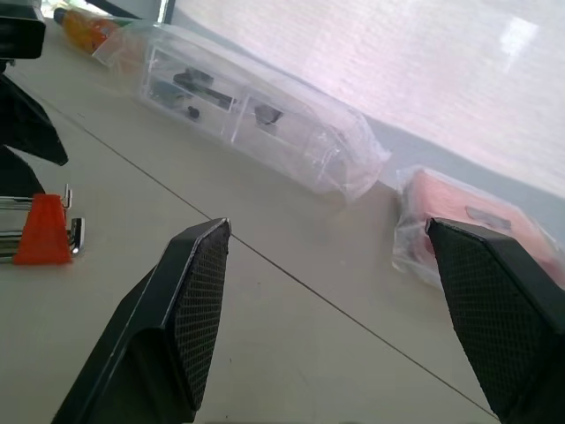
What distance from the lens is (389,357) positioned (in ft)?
0.883

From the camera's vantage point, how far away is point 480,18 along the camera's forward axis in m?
0.637

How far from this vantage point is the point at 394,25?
70.0 cm

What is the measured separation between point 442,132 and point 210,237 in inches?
29.69

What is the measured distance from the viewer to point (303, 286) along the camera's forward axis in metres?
0.305

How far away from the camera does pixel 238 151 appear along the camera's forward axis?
498mm

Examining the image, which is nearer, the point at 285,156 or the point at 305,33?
the point at 285,156

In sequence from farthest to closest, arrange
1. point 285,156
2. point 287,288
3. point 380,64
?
point 380,64 > point 285,156 > point 287,288

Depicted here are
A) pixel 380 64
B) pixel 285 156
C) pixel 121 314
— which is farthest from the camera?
pixel 380 64

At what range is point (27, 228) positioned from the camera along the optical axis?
0.207 meters

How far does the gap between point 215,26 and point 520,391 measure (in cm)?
95.8

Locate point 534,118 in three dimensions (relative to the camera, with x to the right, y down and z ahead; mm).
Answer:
(486, -175, 654)

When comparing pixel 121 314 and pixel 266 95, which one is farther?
pixel 266 95

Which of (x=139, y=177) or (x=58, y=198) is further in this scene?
(x=139, y=177)

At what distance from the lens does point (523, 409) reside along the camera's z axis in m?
0.063

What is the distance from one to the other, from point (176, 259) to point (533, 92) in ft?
2.591

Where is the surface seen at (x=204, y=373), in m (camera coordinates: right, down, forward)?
(-0.016, 0.035, 0.073)

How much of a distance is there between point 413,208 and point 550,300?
0.392 m

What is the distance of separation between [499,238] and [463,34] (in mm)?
737

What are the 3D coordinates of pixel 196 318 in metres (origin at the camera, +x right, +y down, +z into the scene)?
(-0.017, 0.022, 0.070)

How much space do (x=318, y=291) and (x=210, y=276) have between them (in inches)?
9.43

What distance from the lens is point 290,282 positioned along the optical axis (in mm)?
305

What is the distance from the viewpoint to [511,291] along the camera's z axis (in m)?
0.064
